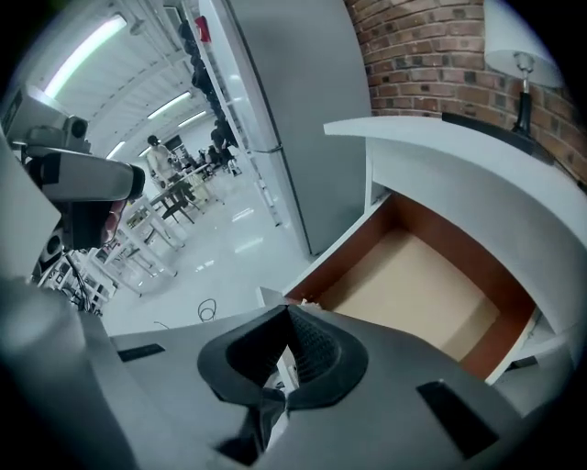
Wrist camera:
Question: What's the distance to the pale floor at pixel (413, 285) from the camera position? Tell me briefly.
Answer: Approximately 0.198 metres.

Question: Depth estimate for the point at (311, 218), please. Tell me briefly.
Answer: I'd estimate 0.716 metres.

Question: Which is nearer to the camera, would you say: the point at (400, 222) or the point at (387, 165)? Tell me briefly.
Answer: The point at (387, 165), it seems.

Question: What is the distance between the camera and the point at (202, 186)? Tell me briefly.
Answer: Looks like 2.394 metres.

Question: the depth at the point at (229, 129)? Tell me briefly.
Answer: 0.779 metres.

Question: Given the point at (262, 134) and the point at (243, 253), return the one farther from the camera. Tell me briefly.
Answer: Farther: the point at (243, 253)

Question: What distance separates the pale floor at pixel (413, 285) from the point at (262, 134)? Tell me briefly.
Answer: The distance is about 0.585 metres.

